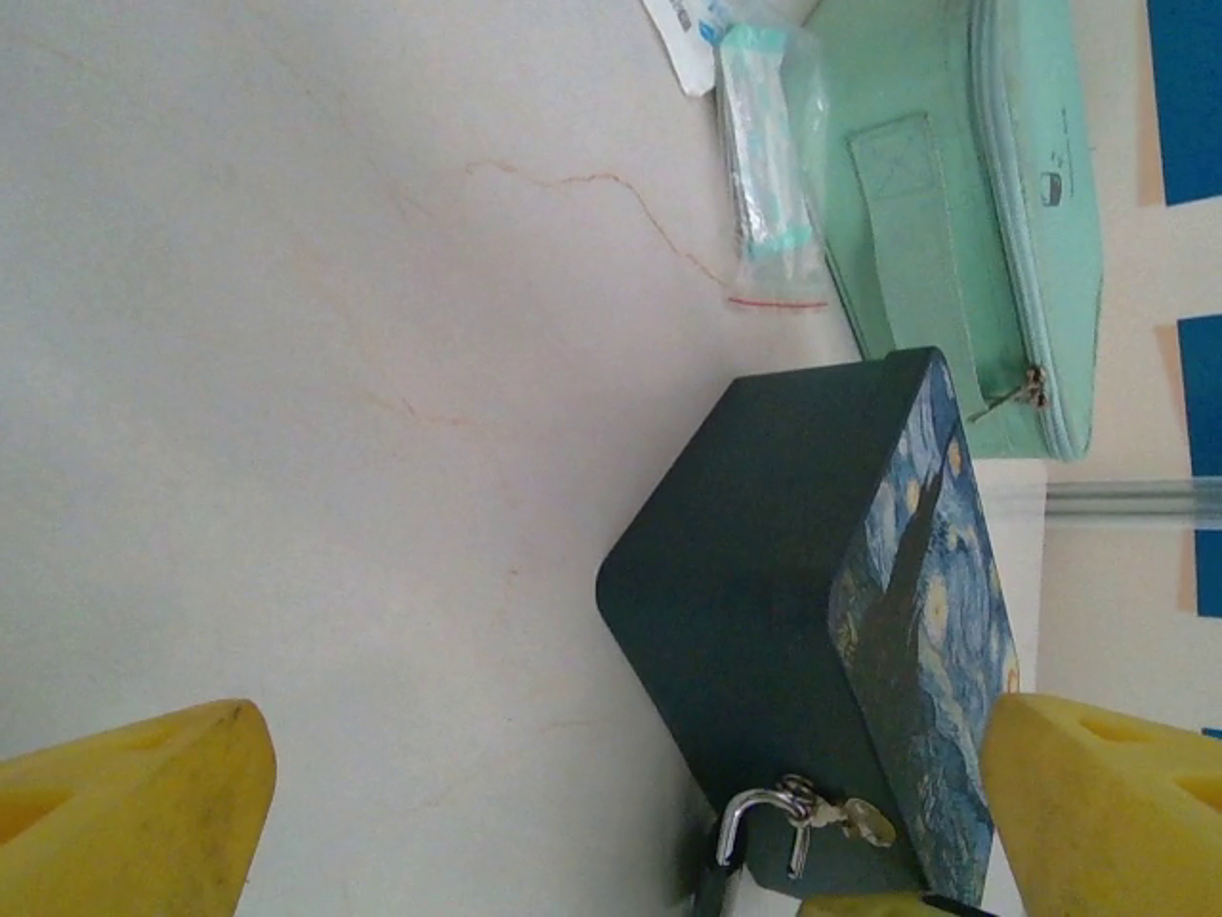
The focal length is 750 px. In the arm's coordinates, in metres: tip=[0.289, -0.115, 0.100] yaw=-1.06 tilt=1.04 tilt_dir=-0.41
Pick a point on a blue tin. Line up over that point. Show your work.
Blue tin: at (783, 574)
Where the gripper would land: (269, 668)
Offset right in the picture ~ 0.097 m
Offset up in the picture ~ 0.015 m
Picture right, in the arm's axes = (cos(yaw), sin(yaw)) = (cos(-1.06), sin(-1.06)) = (0.489, -0.872)
Picture up, in the arm's axes = (-sin(yaw), cos(yaw)) = (0.872, 0.489)
Move = offset right * picture right + offset up * picture up = 0.097 * (0.489, -0.872) + 0.015 * (0.872, 0.489) = (0.061, -0.077) m
Goal = tip + move = (0.289, -0.115) + (0.061, -0.077) = (0.350, -0.192) m
Length of the move = sqrt(0.061**2 + (-0.077)**2) = 0.098 m
Lined up already (within 0.02 m)? 0.098 >= 0.02, so no
